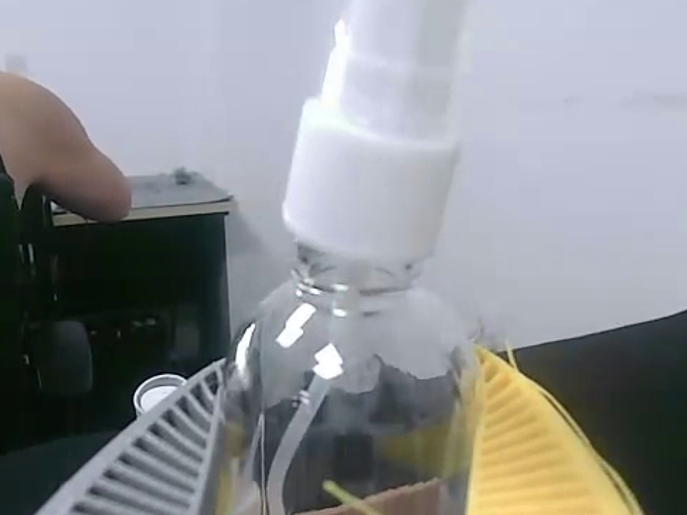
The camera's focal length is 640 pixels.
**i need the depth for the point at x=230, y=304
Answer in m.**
1.94 m

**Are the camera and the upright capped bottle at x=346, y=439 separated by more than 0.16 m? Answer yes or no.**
No

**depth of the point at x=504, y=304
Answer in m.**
1.07 m

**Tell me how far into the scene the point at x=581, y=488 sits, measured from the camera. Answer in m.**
0.09 m

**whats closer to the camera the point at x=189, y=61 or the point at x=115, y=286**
The point at x=115, y=286

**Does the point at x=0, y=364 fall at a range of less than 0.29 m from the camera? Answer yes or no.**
No

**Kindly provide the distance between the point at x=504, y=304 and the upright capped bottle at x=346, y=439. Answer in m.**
1.01 m

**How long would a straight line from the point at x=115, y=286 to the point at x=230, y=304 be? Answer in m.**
0.35 m

